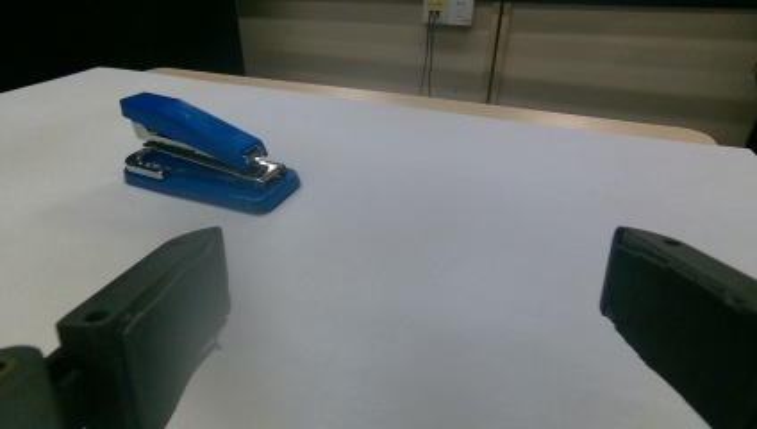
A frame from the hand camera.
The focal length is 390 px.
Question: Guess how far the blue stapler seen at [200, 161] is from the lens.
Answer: It's about 26.8cm away.

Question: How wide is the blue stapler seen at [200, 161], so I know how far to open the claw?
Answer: I'd put it at 5.8cm.

